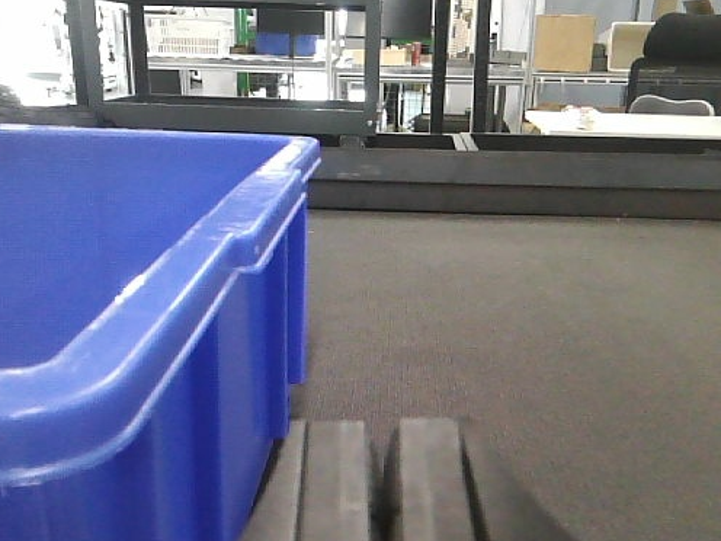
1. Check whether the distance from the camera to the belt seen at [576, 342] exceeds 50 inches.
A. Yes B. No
B.
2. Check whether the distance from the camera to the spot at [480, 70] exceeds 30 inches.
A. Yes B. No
A.
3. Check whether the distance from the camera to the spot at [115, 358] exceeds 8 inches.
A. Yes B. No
B.
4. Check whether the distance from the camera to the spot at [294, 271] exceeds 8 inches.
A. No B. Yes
B.
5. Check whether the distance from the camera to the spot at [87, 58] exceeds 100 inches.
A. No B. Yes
A.
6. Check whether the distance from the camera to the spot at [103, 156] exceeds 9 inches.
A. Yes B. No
A.
